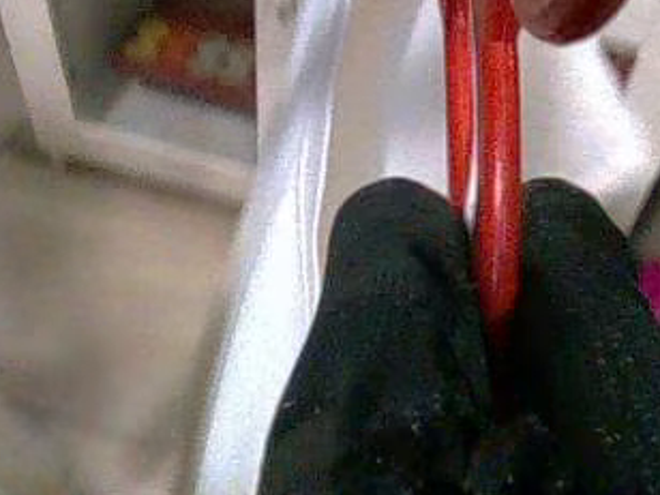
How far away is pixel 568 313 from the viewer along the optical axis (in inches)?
2.78

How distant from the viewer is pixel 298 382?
0.068 metres

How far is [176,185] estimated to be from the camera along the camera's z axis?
104.3 cm

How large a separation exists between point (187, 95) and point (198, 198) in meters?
0.123

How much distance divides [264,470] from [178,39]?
3.248 feet

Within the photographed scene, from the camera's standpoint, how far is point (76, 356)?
0.932 metres

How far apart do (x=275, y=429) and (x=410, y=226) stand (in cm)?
2.2

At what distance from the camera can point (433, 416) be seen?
63 mm

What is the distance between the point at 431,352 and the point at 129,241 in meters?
0.965

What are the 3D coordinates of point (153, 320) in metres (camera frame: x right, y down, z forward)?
(-0.183, 0.074, 0.950)

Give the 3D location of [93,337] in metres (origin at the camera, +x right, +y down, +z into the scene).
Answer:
(-0.242, 0.090, 0.940)

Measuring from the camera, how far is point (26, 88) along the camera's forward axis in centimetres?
99.2

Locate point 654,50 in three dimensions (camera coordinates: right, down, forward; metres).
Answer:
(0.274, -0.166, 0.701)

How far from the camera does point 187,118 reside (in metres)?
1.015

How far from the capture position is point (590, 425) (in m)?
0.062

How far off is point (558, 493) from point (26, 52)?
38.05 inches

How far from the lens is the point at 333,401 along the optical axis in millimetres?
65
